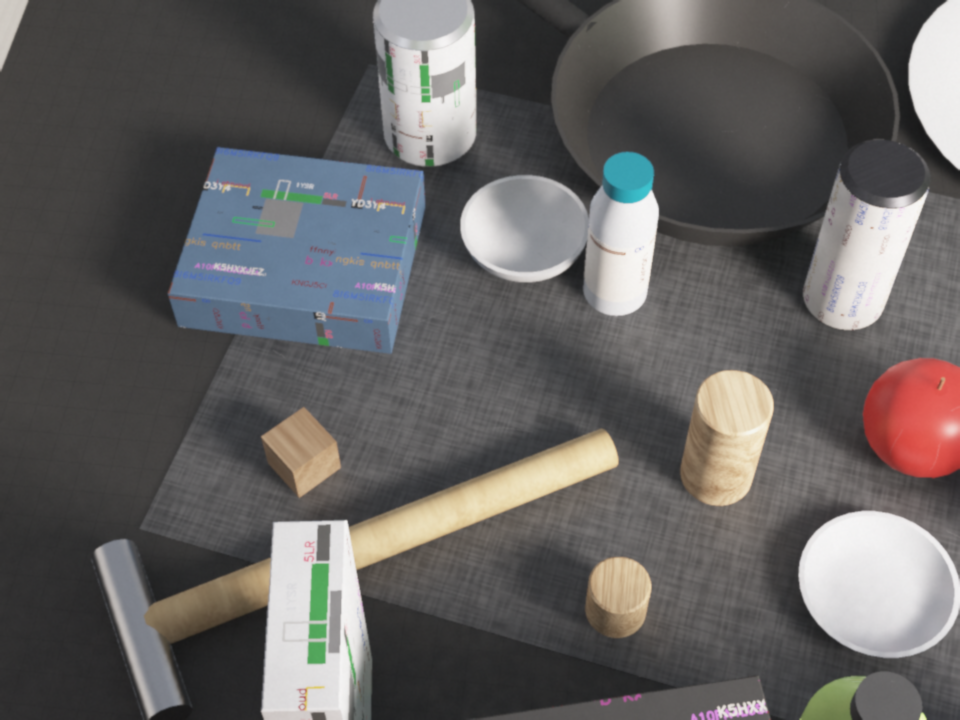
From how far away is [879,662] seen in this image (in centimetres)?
84.9

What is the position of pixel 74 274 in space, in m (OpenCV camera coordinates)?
(-0.275, -0.058, 1.008)

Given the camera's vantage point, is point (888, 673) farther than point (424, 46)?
No

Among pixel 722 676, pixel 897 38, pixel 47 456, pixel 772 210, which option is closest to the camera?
pixel 722 676

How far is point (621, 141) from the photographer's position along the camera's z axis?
41.82 inches

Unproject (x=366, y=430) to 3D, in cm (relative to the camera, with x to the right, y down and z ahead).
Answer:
(-7.2, 4.4, 93.7)

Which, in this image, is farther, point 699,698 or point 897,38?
point 897,38

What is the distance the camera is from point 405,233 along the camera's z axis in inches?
38.34

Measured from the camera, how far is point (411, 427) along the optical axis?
938 mm

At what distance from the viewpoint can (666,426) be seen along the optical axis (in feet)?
3.07

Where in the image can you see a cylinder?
[725, 436]

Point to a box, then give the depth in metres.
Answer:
(315, 627), 0.677 metres

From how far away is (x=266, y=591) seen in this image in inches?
33.61

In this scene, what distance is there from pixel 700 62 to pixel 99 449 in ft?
1.70

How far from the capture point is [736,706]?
672 millimetres

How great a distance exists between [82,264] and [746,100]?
0.49 m

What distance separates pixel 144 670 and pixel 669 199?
475mm

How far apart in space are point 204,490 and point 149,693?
14.3 centimetres

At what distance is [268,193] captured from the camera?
993mm
